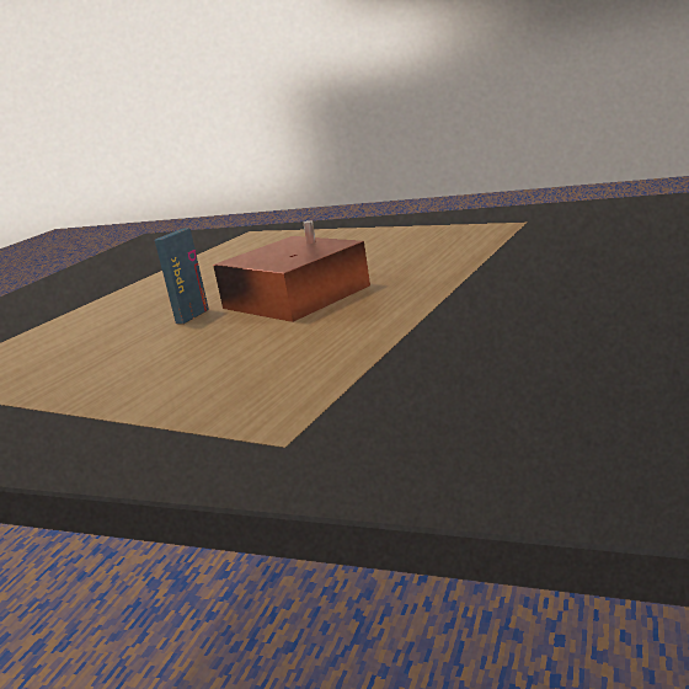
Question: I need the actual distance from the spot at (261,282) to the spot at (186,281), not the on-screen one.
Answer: 0.085m.

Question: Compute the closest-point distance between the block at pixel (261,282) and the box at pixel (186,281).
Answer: 0.015m.

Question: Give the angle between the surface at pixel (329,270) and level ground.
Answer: 90 deg.

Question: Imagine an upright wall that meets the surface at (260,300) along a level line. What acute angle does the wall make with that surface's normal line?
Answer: 90 deg.

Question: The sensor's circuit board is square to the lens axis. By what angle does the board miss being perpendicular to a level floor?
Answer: 21 deg.

